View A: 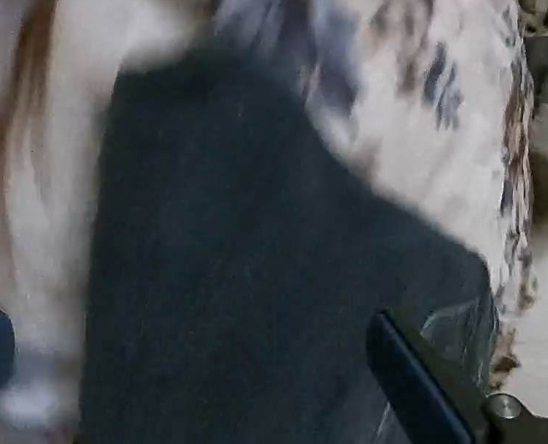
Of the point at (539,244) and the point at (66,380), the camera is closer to the point at (66,380).
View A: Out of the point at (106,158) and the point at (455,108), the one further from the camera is the point at (455,108).
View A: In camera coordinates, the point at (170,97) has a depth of 0.135 meters.
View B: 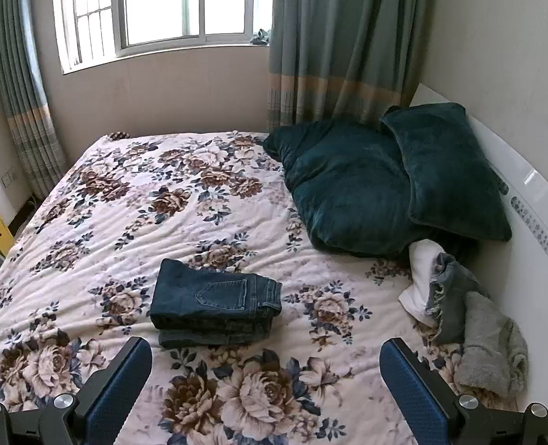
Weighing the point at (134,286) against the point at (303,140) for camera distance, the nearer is the point at (134,286).
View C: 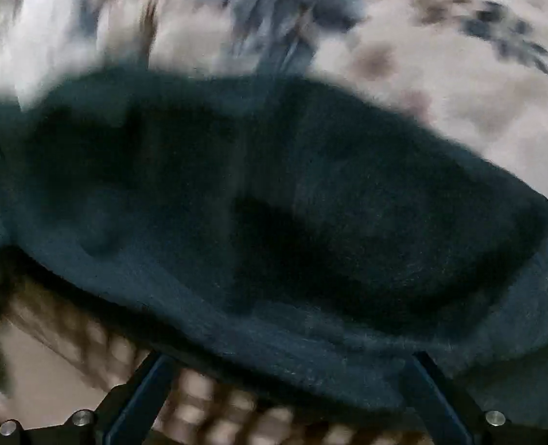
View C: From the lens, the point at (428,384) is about 0.081 meters away.
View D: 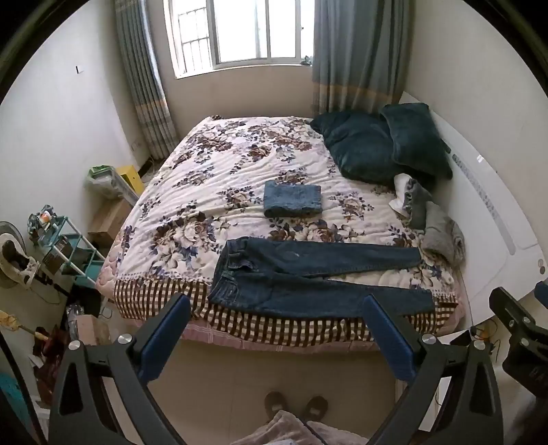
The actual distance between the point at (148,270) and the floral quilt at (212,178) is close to 0.643 meters.
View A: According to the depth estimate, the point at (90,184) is 0.123 meters from the camera.
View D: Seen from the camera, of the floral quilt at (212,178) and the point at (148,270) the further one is the floral quilt at (212,178).
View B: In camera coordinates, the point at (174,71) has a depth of 1.479 meters.
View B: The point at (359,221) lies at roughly 0.814 meters from the camera.
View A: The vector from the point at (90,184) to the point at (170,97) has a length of 0.038 meters.
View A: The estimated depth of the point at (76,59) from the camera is 0.113 meters.
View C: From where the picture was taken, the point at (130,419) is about 0.066 meters away.
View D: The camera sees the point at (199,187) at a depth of 1.129 meters.
